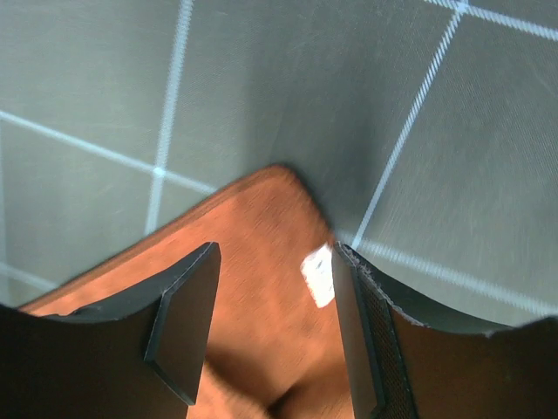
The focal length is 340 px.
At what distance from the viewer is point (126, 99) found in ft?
0.558

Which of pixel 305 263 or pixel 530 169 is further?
pixel 305 263

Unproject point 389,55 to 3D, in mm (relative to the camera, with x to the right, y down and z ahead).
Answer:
(45, -64, 141)

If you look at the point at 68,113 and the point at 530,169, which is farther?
the point at 68,113

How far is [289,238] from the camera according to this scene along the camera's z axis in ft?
0.582

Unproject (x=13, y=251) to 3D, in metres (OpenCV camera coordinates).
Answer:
(-0.176, 0.028, 0.223)

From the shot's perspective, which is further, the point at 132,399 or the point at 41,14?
the point at 41,14

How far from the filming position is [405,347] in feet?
0.213

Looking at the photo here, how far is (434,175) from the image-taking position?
0.505ft

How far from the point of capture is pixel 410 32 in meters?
0.136

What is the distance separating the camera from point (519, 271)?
6.36 inches

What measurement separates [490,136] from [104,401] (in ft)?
0.527

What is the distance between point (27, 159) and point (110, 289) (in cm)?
9.0

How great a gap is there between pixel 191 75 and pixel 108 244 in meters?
0.114

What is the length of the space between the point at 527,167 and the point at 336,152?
0.267ft

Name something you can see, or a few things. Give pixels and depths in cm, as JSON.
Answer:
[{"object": "towel", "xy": [253, 244], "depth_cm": 18.2}]

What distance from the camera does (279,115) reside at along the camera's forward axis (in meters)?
0.158

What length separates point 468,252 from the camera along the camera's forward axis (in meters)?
0.163
